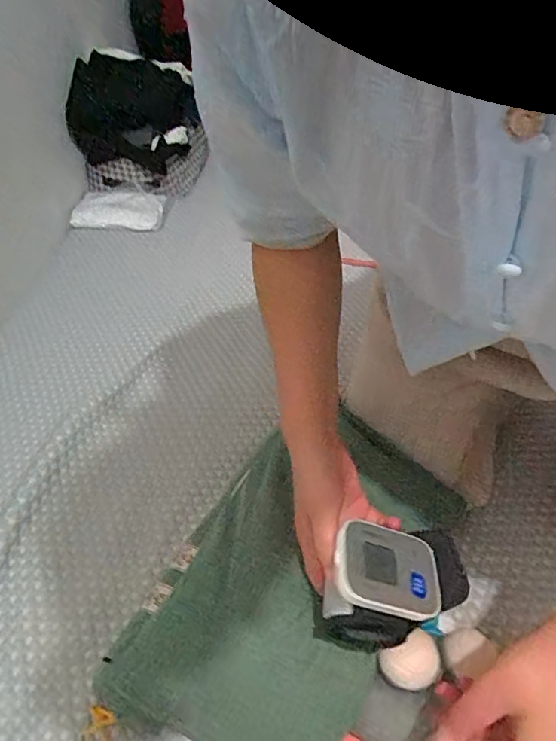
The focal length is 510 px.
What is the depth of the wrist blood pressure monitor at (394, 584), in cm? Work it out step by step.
Edges: (324, 589), (470, 589)
Physical size ≈ 11.8 cm
Size in the image = 470 - 324 = 146 px
Depth = focal length · physical size / size in the image = 510 · 11.8 / 146 = 41.2 cm
